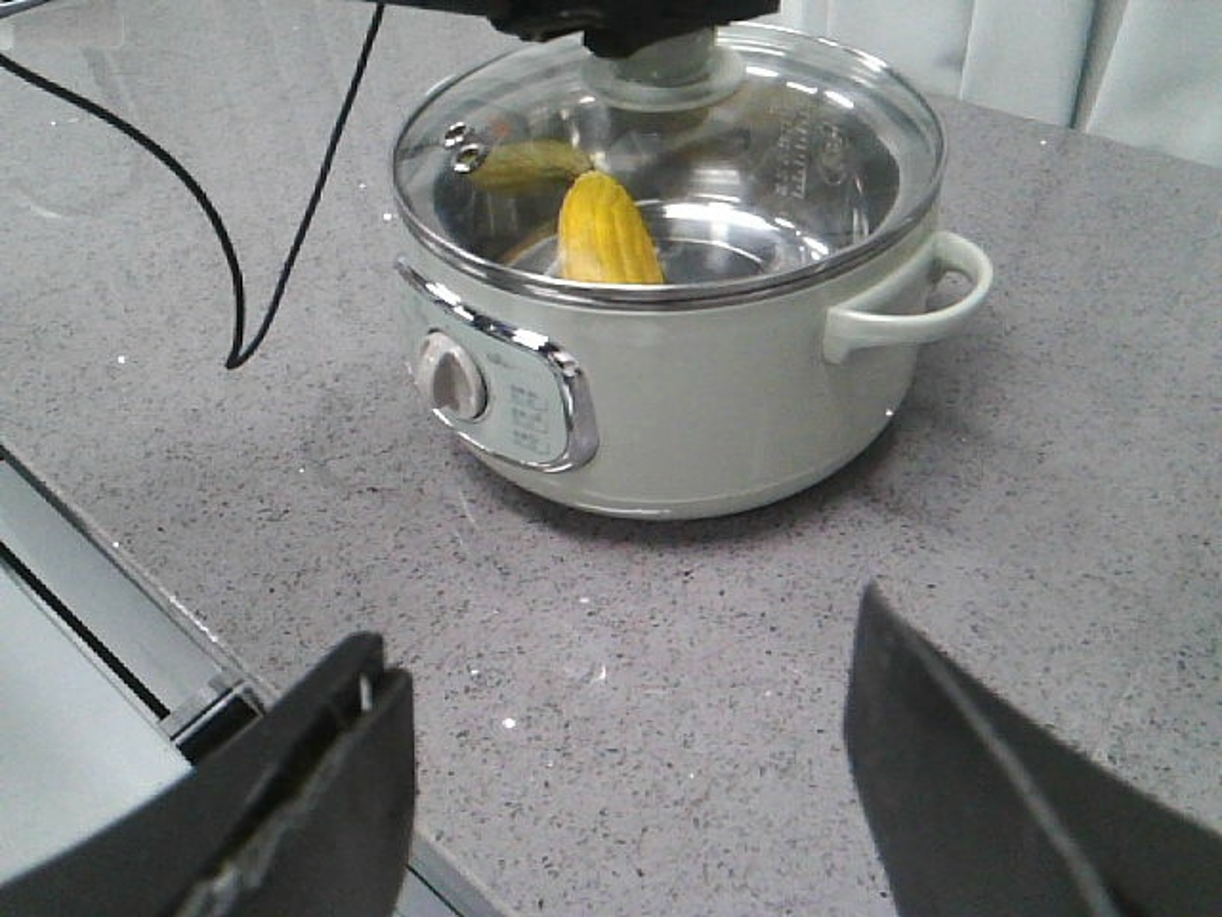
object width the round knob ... 4cm
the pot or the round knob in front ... The round knob
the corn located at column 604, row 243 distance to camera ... 44cm
